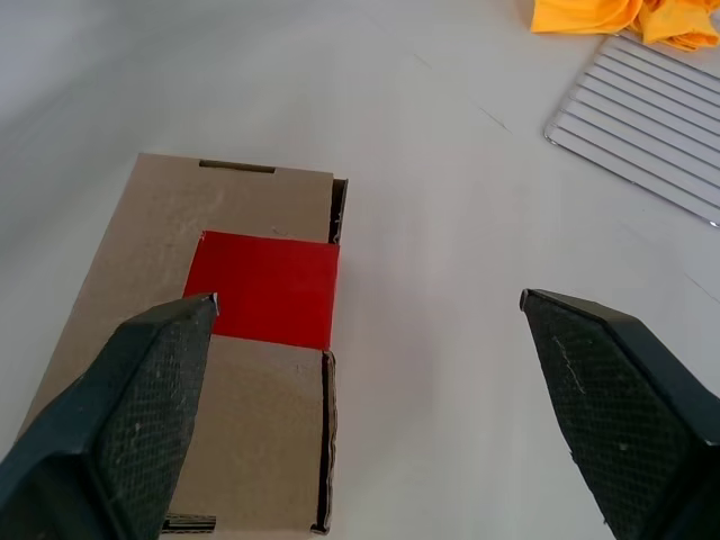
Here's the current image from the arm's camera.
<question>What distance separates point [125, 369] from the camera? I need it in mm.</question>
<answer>approximately 64 mm</answer>
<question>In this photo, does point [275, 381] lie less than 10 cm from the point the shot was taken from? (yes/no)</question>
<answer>no</answer>
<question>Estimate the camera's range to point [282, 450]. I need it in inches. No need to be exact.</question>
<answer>approximately 5 in</answer>
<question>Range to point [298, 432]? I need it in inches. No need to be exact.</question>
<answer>approximately 5 in</answer>
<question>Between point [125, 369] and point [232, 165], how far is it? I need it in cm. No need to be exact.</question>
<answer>approximately 15 cm</answer>
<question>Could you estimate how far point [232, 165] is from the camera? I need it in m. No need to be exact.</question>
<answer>approximately 0.20 m</answer>
